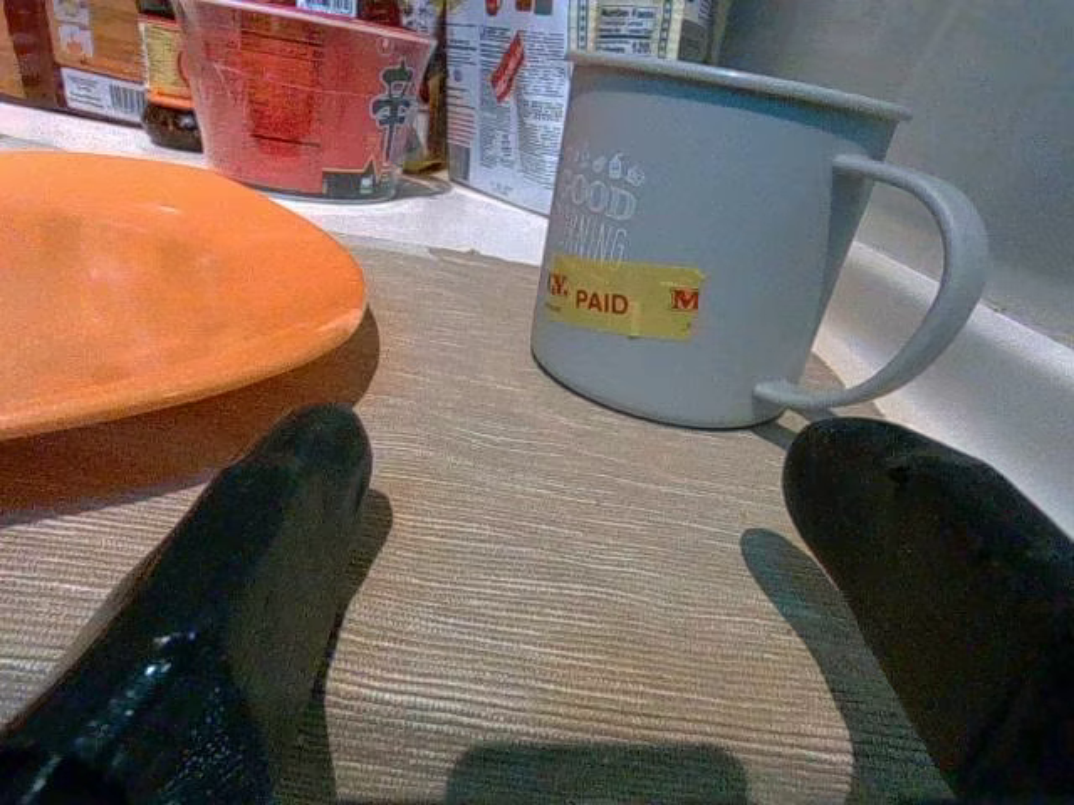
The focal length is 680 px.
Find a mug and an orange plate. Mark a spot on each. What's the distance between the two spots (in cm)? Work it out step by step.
Mug: pixel (714, 185), depth: about 13.7 cm
Orange plate: pixel (213, 267), depth: about 19.3 cm
Gap across the image: about 12.9 cm
Depth gap = 19.3 - 13.7 = 5.6 cm
Straight-line distance = sqrt(gap across the image^2 + depth gap^2) = sqrt(12.9^2 + 5.6^2) = 14.1 cm
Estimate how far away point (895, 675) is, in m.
0.080
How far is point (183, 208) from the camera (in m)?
0.226
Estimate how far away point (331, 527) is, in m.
0.084
